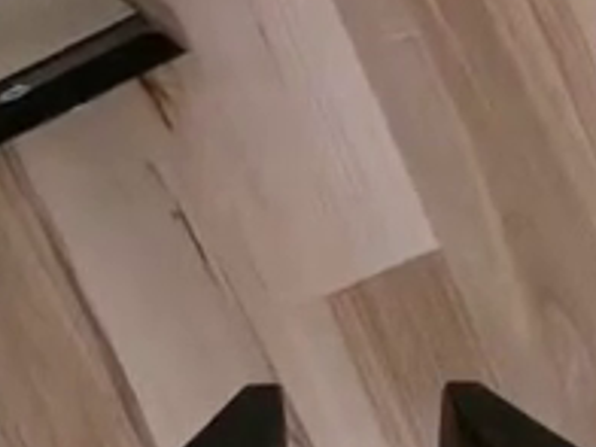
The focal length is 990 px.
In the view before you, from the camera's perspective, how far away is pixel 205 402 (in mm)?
256

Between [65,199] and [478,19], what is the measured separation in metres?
0.116

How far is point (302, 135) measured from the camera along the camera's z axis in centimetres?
25.5

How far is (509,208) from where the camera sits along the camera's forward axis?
25.0 centimetres

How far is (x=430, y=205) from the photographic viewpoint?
9.91 inches

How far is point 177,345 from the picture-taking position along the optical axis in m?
0.257

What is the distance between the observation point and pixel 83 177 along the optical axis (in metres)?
0.259

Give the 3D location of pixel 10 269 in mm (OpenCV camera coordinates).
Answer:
(-76, 12, 260)

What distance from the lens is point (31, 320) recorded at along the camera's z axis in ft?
0.852

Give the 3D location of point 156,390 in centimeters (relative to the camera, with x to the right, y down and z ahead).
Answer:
(-3.7, 4.4, 25.7)

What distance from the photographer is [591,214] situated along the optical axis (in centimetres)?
24.9

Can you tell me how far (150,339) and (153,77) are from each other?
68 millimetres

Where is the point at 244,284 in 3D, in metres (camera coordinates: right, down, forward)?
(-0.014, 0.016, 0.255)

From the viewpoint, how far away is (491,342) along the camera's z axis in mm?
250
